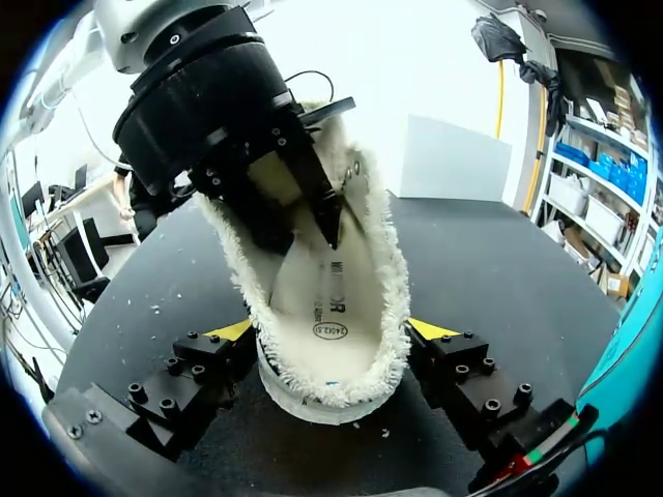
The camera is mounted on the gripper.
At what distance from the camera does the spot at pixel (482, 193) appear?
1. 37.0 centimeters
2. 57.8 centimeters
1. 37.0 centimeters
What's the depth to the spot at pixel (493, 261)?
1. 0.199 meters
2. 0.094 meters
1. 0.199 meters
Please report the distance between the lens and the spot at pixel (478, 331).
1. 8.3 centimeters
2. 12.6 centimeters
2. 12.6 centimeters
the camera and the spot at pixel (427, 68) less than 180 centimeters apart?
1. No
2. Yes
2. Yes
